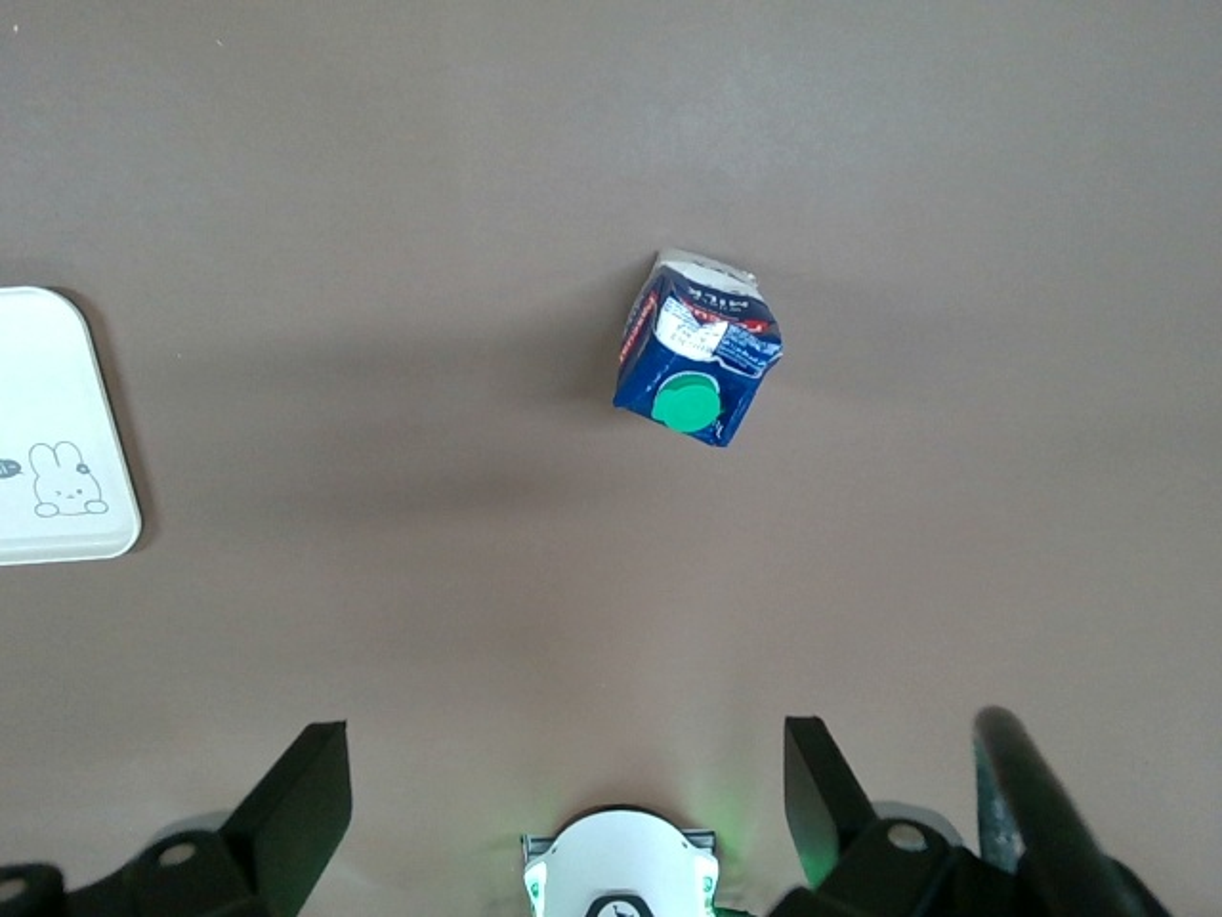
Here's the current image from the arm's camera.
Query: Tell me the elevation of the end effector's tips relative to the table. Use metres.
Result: 0.429 meters
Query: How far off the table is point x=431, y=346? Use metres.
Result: 0.000 meters
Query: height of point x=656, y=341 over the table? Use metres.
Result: 0.204 meters
